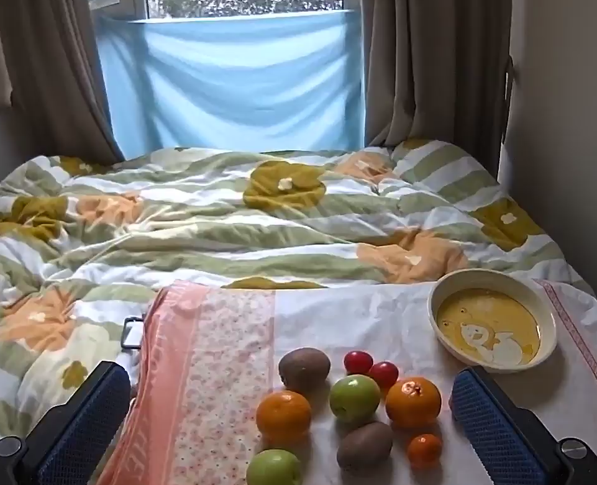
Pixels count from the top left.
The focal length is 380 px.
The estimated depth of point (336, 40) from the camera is 145.8 cm.
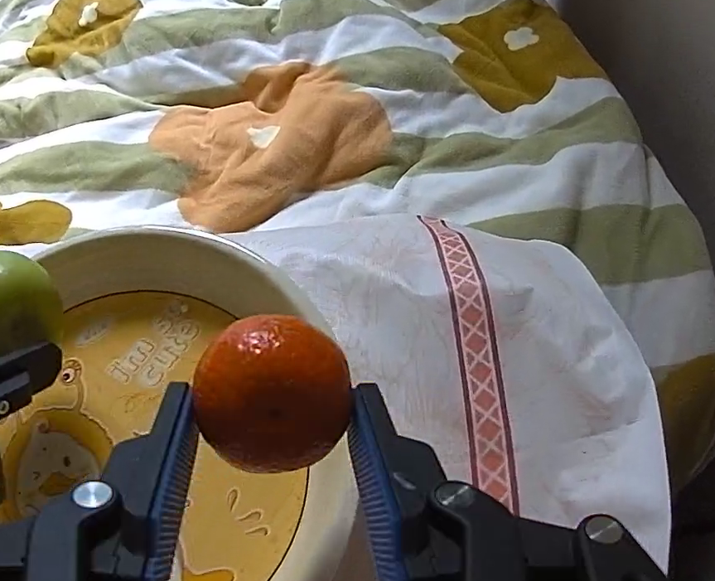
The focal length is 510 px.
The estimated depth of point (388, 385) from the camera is 20.7 cm.
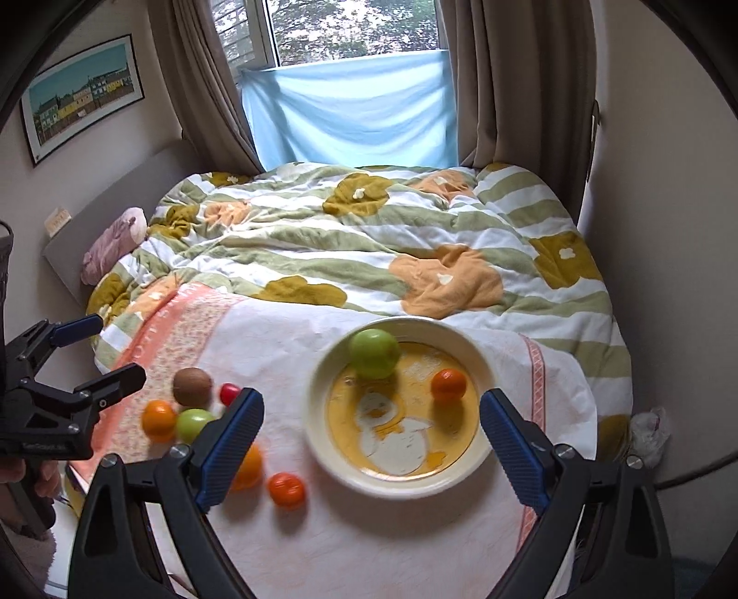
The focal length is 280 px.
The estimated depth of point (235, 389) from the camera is 30.3 cm.
